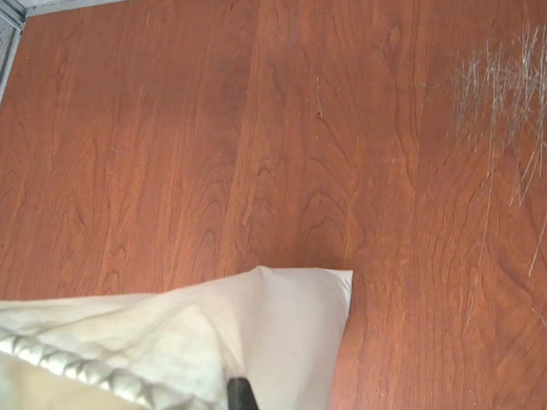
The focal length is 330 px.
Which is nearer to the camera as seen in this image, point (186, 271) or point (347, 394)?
point (347, 394)

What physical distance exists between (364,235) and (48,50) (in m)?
0.648

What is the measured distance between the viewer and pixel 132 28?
0.551m

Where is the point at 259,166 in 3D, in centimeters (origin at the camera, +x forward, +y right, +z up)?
(43.8, -2.2, 4.7)

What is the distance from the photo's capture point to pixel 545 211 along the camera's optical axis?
1.182 feet

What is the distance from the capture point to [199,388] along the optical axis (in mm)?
85

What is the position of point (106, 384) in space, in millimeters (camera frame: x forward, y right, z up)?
(82, -45, -44)

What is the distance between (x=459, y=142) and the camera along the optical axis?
393mm

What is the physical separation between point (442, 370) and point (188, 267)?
0.967 feet

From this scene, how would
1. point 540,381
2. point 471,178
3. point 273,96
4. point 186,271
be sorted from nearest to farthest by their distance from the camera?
point 540,381 → point 471,178 → point 186,271 → point 273,96

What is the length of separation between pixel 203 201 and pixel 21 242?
32.9cm

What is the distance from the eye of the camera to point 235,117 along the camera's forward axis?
463 millimetres

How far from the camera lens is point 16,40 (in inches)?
26.37

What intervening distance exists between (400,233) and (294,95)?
21.0 cm

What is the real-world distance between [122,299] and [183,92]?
0.426m

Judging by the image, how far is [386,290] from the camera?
371 millimetres

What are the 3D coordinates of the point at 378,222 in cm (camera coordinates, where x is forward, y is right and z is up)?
(39.0, 11.4, -1.9)

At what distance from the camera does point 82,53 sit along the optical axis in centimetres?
56.6

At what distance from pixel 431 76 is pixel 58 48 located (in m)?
0.631

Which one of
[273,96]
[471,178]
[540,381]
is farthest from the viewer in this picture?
[273,96]

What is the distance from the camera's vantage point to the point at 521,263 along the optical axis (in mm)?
354

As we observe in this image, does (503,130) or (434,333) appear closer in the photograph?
(434,333)

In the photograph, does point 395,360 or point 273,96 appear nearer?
point 395,360
